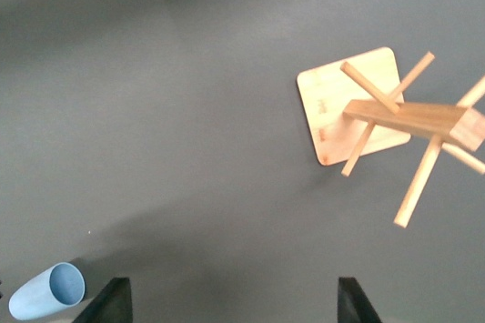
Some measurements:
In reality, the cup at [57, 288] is 7 cm wide.
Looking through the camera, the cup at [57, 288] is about 62 cm away.
